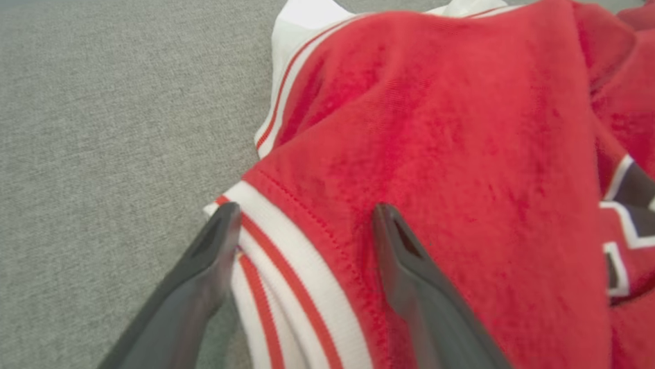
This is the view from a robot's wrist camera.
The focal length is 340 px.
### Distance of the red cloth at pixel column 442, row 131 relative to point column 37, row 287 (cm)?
14.1 centimeters

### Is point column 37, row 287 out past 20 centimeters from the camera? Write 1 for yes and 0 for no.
0

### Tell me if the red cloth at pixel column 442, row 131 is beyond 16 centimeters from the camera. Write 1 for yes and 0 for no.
0

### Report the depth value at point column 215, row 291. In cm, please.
7.9 centimeters

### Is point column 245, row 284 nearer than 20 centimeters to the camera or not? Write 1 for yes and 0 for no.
1

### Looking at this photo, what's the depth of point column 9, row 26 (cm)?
17.3 centimeters

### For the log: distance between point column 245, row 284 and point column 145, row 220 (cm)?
5.1 centimeters

